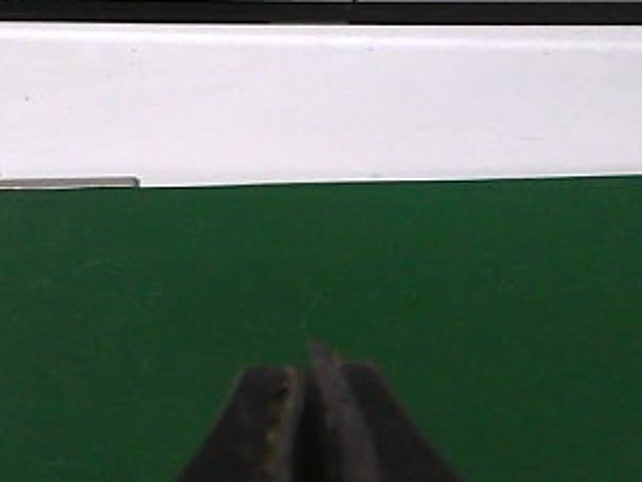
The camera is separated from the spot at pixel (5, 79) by 52.7 cm.
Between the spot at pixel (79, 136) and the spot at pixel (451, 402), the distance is 25.2 cm.
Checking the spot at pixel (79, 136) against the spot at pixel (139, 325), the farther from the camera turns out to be the spot at pixel (79, 136).
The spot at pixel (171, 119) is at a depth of 51.7 cm.
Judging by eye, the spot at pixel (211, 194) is 39.1 cm from the camera.
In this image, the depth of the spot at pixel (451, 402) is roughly 33.7 cm.
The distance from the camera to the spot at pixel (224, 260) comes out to 37.1 cm.
